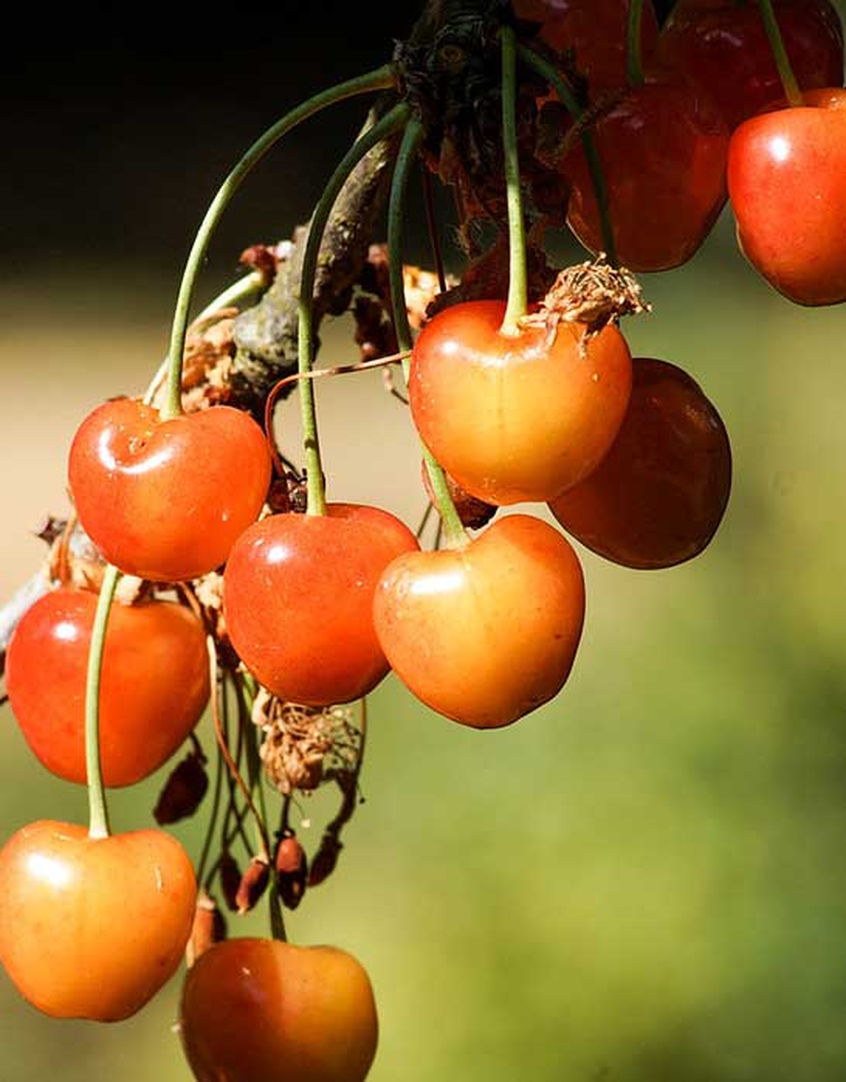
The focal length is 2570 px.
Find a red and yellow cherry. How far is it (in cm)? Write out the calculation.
Position in the image: (516, 402)
Endpoints: (409, 382), (622, 419)
Size in pixels = sqrt((622 - 409)^2 + (419 - 382)^2) = 216 px
Real size ≈ 2.0 cm
Depth = focal length * real size / size in pixels = 2570 * 2.0 / 216 = 23.8 cm
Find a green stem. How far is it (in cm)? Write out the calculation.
Position in the image: (403, 315)
Endpoints: (406, 126), (450, 544)
Size in pixels = sqrt((450 - 406)^2 + (544 - 126)^2) = 420 px
Real size ≈ 4.3 cm
Depth = focal length * real size / size in pixels = 2570 * 4.3 / 420 = 26.3 cm
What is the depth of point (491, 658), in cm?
25.3
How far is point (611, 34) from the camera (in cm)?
28.2
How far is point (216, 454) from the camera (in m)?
0.266
